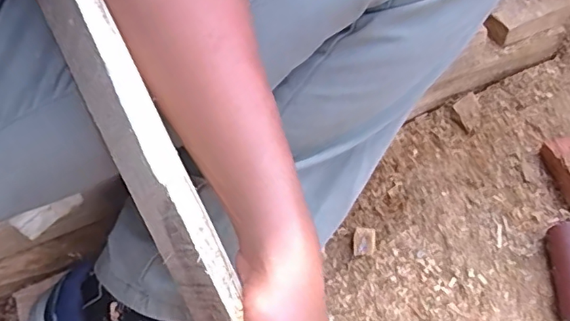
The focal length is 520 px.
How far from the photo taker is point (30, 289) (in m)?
0.552

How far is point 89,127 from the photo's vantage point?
360 millimetres

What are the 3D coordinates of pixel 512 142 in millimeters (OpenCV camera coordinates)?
(289, -22, 644)

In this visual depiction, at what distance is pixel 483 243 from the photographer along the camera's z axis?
0.559 metres

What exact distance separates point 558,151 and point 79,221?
1.773ft

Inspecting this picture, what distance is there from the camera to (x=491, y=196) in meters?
0.595

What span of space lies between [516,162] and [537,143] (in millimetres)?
43

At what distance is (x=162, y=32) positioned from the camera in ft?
0.926

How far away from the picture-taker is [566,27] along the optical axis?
2.283 ft

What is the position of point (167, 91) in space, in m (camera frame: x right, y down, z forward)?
(-0.064, -0.037, 0.292)

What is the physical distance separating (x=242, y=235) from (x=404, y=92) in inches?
6.38

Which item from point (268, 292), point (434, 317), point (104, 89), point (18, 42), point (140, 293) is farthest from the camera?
point (434, 317)

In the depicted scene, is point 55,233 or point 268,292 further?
point 55,233

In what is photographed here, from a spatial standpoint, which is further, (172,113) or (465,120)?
(465,120)

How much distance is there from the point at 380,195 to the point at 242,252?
0.327 m

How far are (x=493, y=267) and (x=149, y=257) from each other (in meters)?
0.359

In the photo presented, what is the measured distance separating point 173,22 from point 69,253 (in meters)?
0.370

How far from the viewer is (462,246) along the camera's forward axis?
1.825 ft

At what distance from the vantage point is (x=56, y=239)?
1.765ft

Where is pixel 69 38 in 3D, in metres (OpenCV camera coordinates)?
(-0.123, -0.069, 0.314)

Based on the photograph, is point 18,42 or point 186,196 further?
point 18,42

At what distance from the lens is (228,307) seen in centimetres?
28.3

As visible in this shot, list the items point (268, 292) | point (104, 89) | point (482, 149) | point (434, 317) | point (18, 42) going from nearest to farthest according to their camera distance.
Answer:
point (268, 292) < point (104, 89) < point (18, 42) < point (434, 317) < point (482, 149)
